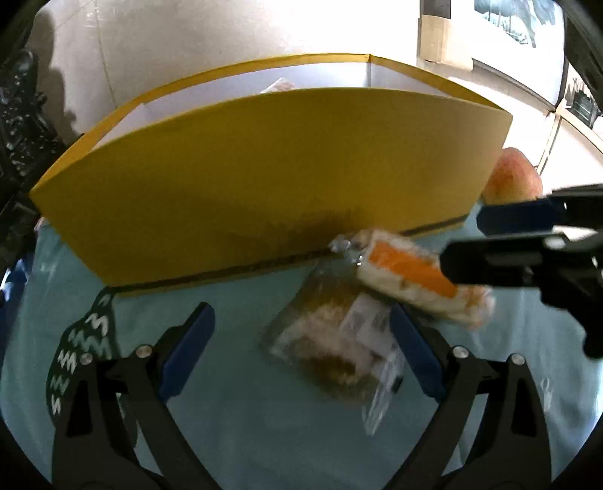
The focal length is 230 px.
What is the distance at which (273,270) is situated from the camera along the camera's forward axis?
159 millimetres

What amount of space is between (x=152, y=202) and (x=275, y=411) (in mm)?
128

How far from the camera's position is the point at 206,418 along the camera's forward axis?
3.87 inches

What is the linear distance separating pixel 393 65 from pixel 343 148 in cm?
20.8

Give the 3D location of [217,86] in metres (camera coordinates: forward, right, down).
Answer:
(0.229, -0.103, -0.192)

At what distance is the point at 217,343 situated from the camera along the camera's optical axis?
0.13 meters

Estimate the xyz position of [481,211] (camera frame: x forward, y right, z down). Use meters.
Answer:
(0.105, 0.106, -0.017)

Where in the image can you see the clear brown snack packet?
[332,339]

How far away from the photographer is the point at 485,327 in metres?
0.12

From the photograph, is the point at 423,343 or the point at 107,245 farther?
the point at 107,245

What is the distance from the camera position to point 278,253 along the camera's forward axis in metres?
0.14

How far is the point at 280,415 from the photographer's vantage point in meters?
0.10

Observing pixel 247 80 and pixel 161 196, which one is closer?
pixel 161 196

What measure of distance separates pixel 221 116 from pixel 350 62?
0.27 m

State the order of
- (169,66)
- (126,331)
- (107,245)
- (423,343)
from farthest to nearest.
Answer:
(169,66)
(126,331)
(107,245)
(423,343)

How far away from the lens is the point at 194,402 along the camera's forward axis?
0.342 feet

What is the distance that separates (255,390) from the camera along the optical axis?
4.41 inches

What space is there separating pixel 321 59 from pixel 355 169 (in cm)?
23.1
